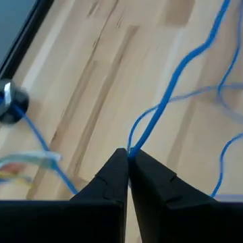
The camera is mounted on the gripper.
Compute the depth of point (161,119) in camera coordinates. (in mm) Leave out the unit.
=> 283
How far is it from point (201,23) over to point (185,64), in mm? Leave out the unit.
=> 70
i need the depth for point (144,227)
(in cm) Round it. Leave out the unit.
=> 8
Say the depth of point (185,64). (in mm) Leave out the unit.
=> 302
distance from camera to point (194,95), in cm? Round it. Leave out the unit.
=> 28
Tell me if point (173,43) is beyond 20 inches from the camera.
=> No
